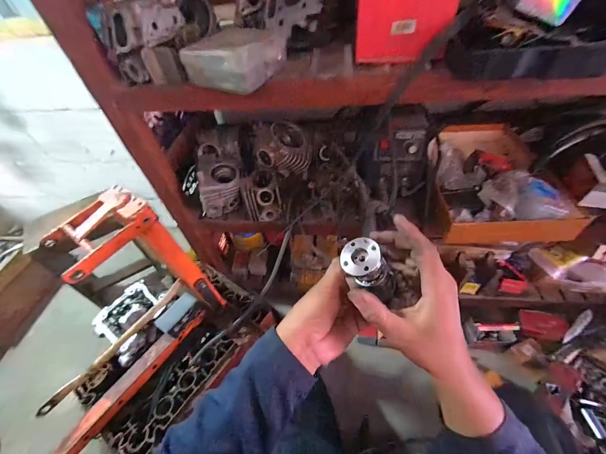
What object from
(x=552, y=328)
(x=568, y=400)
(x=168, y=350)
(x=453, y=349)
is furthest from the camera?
(x=552, y=328)

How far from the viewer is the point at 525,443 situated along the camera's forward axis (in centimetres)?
27.5

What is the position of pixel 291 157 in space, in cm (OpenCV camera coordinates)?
(-3.0, -18.6, 71.5)

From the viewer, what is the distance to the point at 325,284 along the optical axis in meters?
0.312

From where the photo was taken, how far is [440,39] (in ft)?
1.300

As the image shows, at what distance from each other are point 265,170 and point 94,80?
38.5cm

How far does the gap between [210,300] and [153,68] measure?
55.0 centimetres

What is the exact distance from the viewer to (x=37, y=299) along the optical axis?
1167 mm

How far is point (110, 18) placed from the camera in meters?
0.425

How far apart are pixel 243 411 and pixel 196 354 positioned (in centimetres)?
44.6

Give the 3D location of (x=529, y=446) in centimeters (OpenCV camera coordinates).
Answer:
(23.1, 22.4, 27.4)

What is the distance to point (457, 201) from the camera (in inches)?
24.82

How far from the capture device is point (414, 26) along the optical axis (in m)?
0.392

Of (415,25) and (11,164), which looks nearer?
(415,25)

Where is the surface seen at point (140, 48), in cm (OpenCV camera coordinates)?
(-25.5, -28.1, 42.1)

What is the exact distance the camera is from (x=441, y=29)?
0.385 m

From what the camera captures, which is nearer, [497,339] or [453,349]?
[453,349]

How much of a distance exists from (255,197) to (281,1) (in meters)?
0.385

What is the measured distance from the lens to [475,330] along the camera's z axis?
34.15 inches

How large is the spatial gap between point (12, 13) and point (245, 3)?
40.39 inches

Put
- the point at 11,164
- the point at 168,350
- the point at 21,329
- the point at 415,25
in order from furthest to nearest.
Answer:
the point at 11,164 → the point at 21,329 → the point at 168,350 → the point at 415,25

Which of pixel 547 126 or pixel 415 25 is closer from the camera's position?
pixel 415 25

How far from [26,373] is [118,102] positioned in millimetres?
1237
